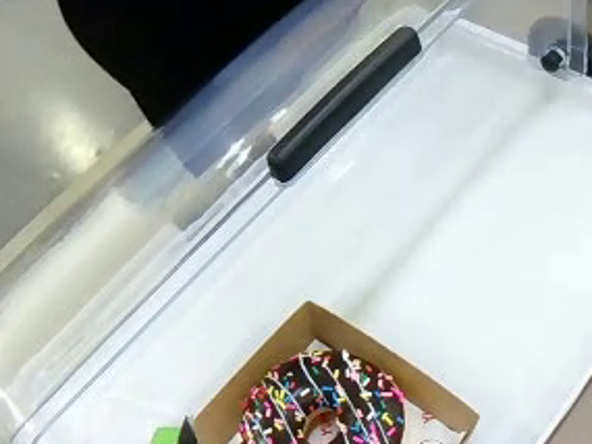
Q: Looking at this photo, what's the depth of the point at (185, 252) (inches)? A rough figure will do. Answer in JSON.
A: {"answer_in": 12}
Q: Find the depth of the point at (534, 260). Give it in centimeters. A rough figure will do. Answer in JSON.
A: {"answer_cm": 47}
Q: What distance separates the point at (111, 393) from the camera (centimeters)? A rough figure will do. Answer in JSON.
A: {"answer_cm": 48}
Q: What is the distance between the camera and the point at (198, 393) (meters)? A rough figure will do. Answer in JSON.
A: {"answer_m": 0.47}
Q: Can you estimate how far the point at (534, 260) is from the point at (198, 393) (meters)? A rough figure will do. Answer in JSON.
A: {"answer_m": 0.23}
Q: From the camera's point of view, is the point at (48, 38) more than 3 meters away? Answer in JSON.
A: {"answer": false}
